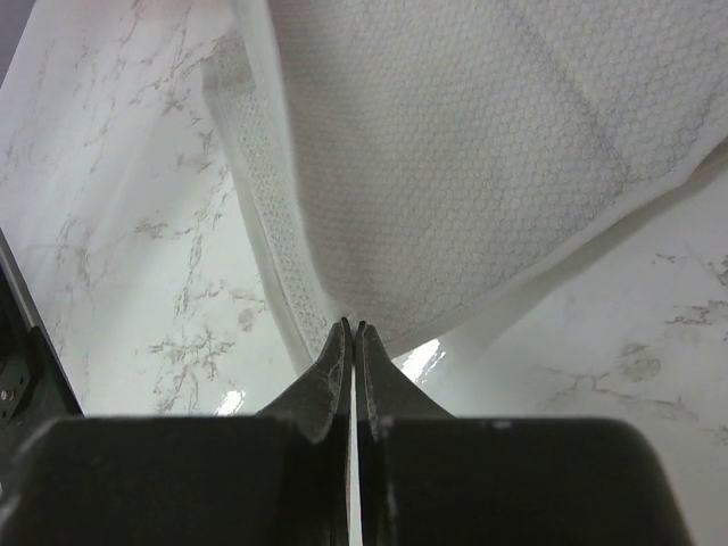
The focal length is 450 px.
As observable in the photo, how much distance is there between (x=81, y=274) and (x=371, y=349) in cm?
34.6

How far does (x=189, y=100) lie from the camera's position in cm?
31.6

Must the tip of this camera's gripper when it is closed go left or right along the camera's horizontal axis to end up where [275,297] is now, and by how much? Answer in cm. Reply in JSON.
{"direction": "left", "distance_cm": 4.5}

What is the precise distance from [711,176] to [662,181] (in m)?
0.015

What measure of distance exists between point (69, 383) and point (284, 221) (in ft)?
0.853

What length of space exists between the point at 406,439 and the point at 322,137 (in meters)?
0.200

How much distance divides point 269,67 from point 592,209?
18.0 centimetres

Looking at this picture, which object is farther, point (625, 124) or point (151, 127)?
point (151, 127)

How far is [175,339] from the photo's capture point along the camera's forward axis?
0.956ft

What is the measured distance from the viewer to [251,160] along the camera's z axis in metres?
0.263

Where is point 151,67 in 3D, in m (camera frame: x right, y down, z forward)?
(-0.166, -0.163, 0.348)

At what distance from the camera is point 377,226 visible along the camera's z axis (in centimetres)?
19.7

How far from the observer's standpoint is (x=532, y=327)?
0.174 m

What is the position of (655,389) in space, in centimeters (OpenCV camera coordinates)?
(10.1, 3.9, 15.1)

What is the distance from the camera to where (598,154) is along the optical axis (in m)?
0.163

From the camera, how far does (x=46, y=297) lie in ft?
1.304

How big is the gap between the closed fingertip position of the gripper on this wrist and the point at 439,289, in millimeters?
51

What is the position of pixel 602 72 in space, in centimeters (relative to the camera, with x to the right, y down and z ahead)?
(9.1, -7.6, 16.6)

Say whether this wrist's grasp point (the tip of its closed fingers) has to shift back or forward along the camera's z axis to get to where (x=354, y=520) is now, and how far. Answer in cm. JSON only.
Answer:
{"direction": "back", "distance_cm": 7.1}

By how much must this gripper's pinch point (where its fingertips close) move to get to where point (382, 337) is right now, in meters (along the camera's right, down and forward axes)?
(0.011, 0.005, 0.035)

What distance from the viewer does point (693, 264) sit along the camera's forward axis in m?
0.149

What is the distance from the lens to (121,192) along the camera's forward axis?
1.147ft

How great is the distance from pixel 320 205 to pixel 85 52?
36.6 centimetres

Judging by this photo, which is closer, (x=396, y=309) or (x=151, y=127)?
(x=396, y=309)

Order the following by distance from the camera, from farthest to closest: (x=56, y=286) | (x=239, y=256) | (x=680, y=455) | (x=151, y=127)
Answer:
1. (x=56, y=286)
2. (x=151, y=127)
3. (x=239, y=256)
4. (x=680, y=455)

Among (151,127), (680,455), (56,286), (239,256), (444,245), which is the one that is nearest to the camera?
(680,455)

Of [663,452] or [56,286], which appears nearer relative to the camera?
[663,452]
